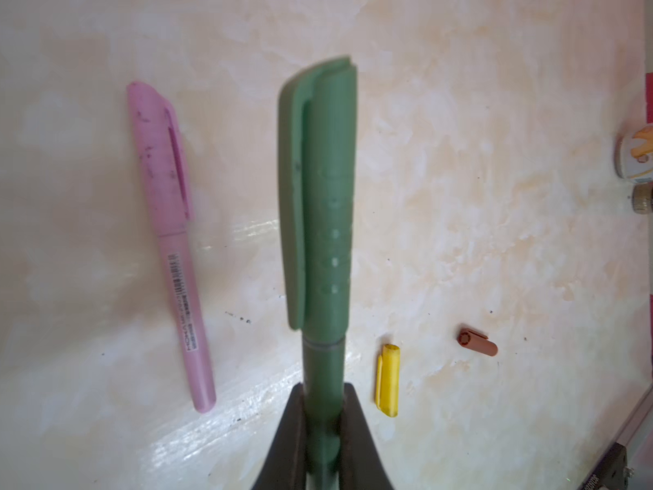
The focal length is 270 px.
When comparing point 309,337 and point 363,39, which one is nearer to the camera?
point 309,337

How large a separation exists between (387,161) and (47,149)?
0.169 m

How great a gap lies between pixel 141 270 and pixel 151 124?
0.059 m

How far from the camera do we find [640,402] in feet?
1.434

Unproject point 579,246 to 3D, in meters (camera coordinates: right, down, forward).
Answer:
(0.289, 0.002, 0.318)

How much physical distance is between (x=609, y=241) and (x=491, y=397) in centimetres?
27.0

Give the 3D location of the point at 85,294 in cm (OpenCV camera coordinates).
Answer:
(-10.0, 1.9, 11.2)

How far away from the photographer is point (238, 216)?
0.139m

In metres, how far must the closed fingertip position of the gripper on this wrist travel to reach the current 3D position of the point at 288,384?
0.071

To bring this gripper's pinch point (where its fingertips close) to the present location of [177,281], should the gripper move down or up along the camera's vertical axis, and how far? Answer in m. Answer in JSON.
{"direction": "up", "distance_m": 0.034}

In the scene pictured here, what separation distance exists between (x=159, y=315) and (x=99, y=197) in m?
0.054

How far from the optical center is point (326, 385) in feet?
0.233

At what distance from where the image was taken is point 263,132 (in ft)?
0.467

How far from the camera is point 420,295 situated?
0.204 m

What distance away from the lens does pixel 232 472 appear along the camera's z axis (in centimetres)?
14.6

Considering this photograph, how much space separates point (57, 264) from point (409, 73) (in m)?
0.217

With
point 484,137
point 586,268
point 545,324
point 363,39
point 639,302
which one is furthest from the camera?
point 639,302

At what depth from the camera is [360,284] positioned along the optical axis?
0.178m

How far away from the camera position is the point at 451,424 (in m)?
0.229

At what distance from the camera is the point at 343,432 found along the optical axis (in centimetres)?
7.3

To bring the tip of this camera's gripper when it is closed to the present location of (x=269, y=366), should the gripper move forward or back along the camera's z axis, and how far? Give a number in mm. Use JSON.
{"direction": "forward", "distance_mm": 57}

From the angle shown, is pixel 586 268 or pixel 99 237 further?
pixel 586 268

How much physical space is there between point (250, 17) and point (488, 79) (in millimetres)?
196

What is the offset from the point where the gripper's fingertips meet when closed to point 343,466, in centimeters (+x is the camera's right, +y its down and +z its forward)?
(0.7, -0.1, -3.0)

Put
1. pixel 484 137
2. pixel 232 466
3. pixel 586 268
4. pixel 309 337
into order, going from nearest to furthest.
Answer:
pixel 309 337, pixel 232 466, pixel 484 137, pixel 586 268

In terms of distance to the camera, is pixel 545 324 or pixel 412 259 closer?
pixel 412 259

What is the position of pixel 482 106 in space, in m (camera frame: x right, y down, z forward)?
(0.127, -0.106, 0.224)
